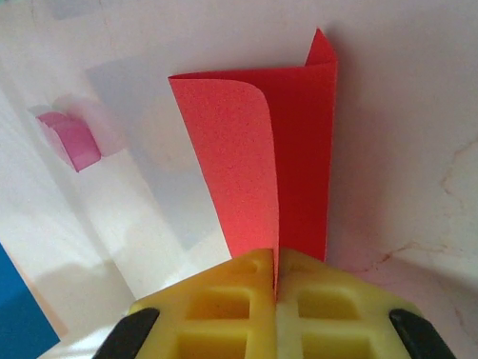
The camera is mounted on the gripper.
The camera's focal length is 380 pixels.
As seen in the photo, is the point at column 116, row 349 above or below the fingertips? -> below
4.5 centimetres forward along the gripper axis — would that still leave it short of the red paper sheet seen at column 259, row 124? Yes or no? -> no
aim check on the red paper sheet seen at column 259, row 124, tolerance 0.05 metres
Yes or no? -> yes
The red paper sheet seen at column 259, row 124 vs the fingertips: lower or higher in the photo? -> higher
